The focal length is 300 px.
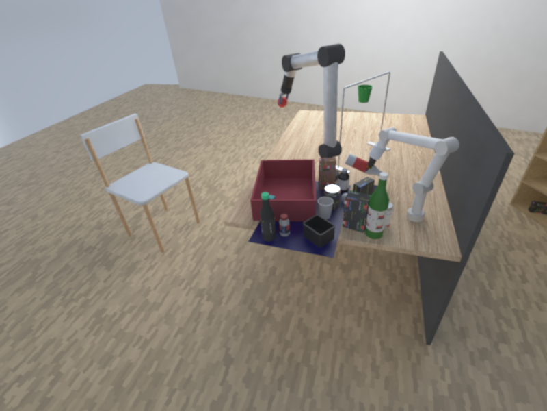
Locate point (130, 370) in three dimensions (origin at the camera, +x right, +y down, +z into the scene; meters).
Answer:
(-0.726, 0.837, 1.542)

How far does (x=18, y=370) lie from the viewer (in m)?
1.581

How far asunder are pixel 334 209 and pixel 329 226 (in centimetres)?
19.0

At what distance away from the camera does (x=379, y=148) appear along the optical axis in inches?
58.84

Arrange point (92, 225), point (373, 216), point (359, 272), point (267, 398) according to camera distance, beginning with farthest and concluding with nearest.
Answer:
point (92, 225)
point (359, 272)
point (267, 398)
point (373, 216)

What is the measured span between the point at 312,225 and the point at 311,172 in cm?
44.9

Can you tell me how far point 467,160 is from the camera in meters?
1.282

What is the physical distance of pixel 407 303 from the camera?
5.755ft

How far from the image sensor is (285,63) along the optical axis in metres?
1.703

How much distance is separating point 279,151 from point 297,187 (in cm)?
47.3

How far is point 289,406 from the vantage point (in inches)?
53.78

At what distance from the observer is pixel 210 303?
1.840 metres

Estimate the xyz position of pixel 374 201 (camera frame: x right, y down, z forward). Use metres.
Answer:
(0.404, -0.015, 1.217)

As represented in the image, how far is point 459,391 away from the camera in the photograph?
53.99 inches

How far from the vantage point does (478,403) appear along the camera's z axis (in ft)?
4.356

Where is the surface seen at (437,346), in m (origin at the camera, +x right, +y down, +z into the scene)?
(0.829, 0.715, 1.541)

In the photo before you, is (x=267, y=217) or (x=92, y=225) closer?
(x=267, y=217)

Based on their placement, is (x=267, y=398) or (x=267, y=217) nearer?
(x=267, y=217)

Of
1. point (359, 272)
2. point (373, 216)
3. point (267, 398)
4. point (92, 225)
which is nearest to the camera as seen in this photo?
point (373, 216)

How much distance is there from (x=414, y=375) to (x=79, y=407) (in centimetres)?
157.3

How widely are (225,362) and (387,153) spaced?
1539mm

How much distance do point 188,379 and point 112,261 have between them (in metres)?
1.115

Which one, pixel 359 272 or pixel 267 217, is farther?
pixel 359 272
